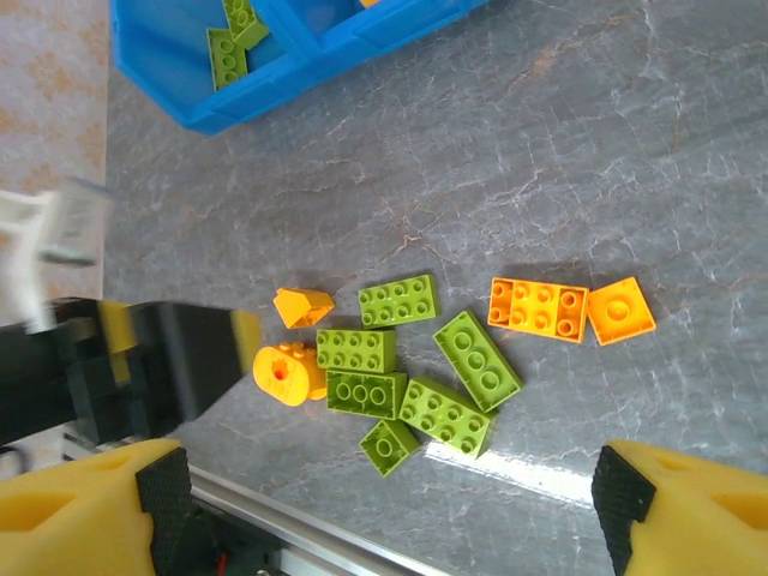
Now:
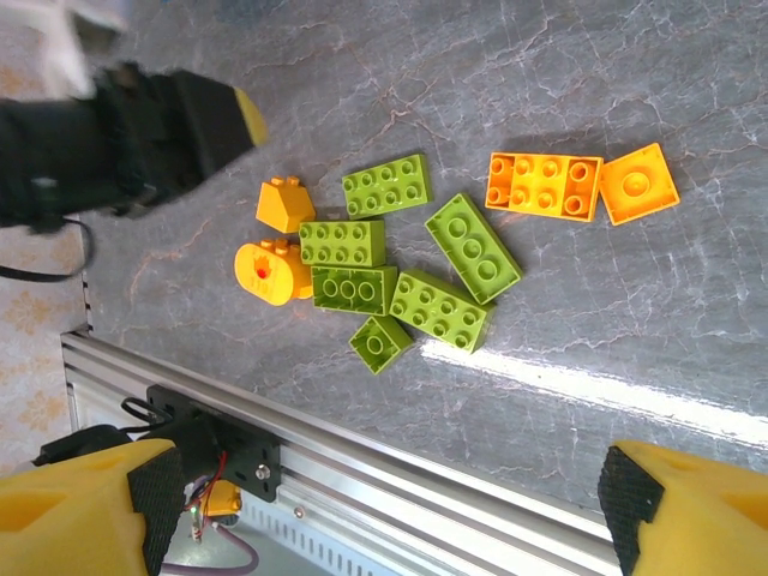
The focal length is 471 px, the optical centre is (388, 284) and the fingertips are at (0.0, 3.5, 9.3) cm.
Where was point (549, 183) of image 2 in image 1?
[544, 307]
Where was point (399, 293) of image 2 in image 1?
[408, 399]
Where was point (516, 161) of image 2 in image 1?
[514, 286]
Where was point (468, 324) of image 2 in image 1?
[473, 430]
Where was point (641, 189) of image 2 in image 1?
[623, 314]
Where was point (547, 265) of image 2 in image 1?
[544, 378]
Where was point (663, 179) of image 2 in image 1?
[640, 307]
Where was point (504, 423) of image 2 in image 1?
[508, 529]
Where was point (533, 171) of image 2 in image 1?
[529, 295]
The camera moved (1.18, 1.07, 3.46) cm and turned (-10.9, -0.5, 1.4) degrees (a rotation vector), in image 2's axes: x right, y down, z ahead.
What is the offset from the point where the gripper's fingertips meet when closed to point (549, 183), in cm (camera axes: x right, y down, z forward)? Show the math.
Same point in image 1: (544, 307)
Lens distortion: small
With the camera's turn undone = (544, 307) rotated by (10.9, 0.5, -1.4) degrees = (550, 213)
Parallax in y = 213 - 183 = 30 px
Pixels from centre = 213 - 284 = -71 px
Depth = (focal length · move down - pixels from centre · move ahead) / parallax = (471 · 1.07 - (-71) · 3.46) / 30 = (503.97 - (-245.66)) / 30 = 749.63 / 30 = 25.0 cm
Right of the camera = (x - centre x) · depth / focal length = (549 - 388) · 25.0 / 471 = 8.5 cm
Down from the camera = (y - centre y) · depth / focal length = (183 - 284) · 25.0 / 471 = -5.4 cm
Offset = (right, down, depth) - fingertips = (8.5, -5.4, 25.0) - (0.0, 3.5, 9.3) = (8.5, -8.9, 15.7) cm
Between the fingers? no
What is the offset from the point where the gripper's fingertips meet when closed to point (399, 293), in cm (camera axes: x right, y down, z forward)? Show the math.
Same point in image 1: (408, 399)
Lens distortion: small, but the shift is too small to rely on once the turn is undone
Depth by eye ≈ 31.0 cm
Right of the camera = (x - centre x) · depth / focal length = (399 - 388) · 31.0 / 471 = 0.7 cm
Down from the camera = (y - centre y) · depth / focal length = (293 - 284) · 31.0 / 471 = 0.6 cm
Offset = (right, down, depth) - fingertips = (0.7, 0.6, 31.0) - (0.0, 3.5, 9.3) = (0.7, -2.9, 21.7) cm
Between the fingers? no
